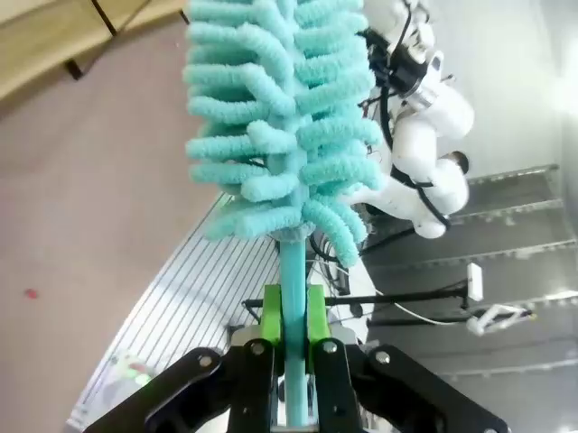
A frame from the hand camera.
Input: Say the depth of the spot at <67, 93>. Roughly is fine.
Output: 49 cm.
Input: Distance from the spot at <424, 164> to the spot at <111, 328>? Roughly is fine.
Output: 71 cm.
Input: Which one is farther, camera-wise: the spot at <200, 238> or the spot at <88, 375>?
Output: The spot at <200, 238>.
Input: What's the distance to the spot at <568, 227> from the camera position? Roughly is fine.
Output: 246 cm.
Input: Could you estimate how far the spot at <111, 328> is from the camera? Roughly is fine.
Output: 52 cm.
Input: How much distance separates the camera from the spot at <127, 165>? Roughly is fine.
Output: 60 cm.
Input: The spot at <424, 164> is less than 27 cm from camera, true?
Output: No.
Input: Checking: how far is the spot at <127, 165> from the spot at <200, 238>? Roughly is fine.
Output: 36 cm.
